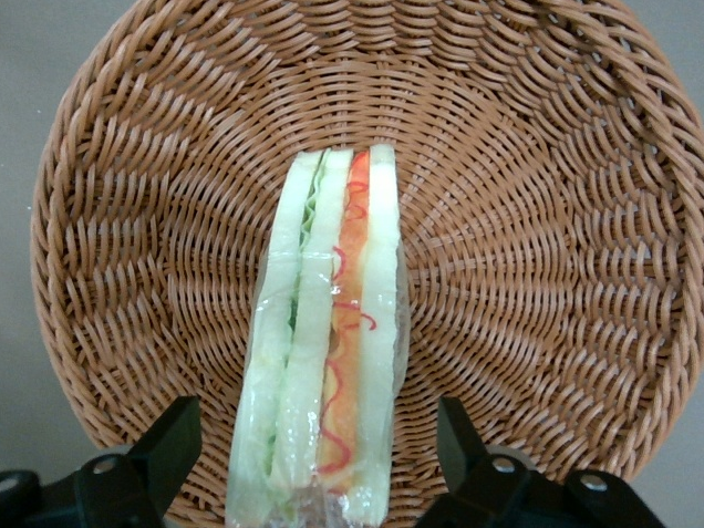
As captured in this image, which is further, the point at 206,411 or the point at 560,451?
the point at 206,411

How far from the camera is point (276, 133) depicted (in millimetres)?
214

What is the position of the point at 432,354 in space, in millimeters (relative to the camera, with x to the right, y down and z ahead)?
(43, 48, 228)

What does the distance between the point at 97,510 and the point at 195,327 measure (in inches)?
6.07

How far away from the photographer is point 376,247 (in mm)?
163

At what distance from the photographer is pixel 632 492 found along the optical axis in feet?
0.311

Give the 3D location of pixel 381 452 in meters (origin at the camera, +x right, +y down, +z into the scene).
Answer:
(0.009, 0.057, 0.128)

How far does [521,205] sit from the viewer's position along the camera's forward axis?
209mm

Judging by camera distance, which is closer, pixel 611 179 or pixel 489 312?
pixel 611 179

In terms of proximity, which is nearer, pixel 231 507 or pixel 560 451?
pixel 231 507

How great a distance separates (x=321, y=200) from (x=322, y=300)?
0.048 m

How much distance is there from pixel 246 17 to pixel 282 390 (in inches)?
5.99

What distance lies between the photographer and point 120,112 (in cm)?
18.6

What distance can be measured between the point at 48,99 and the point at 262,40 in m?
0.128

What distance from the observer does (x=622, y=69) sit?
15.8 centimetres

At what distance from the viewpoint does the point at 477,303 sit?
221 millimetres

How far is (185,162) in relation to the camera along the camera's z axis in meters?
0.220

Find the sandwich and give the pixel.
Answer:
[330,352]
